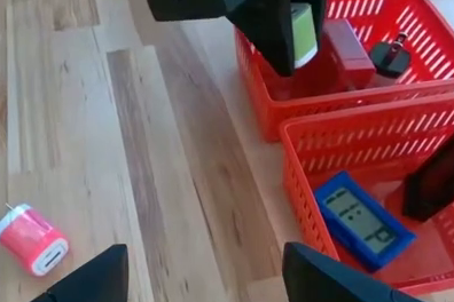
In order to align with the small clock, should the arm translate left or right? right
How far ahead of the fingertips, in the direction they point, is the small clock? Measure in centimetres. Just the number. 12.1
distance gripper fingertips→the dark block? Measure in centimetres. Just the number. 18.6
